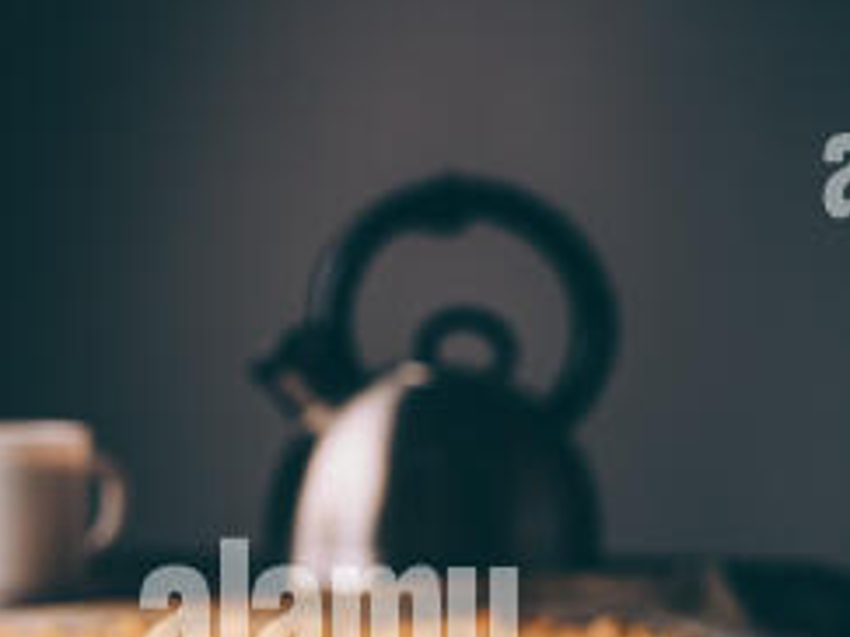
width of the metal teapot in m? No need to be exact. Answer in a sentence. For the metal teapot, the width is 0.2m.
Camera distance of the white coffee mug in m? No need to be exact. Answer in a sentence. The distance between the lens and the white coffee mug is 1.3m.
